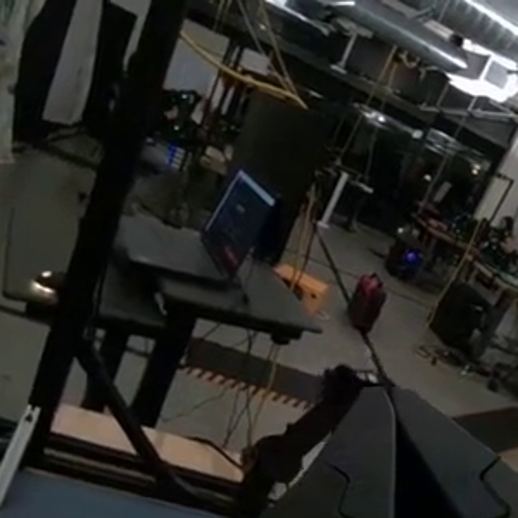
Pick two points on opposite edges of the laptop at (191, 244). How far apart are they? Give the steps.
True span ≈ 34.6 cm
Edge pixels: (143, 265), (270, 212)
Span in pixels = sqrt((270 - 143)^2 + (265 - 212)^2) = 138 px
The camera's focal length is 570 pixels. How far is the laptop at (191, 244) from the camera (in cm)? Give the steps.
Distance from the camera = focal length * true span / span in pixels = 570 * 34.6 / 138 = 142.9 cm
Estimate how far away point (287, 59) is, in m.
5.832
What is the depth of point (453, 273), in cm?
596.7
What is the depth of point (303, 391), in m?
3.397
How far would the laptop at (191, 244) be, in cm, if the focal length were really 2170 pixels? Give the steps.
Distance from the camera = focal length * true span / span in pixels = 2170 * 34.6 / 138 = 544.1 cm
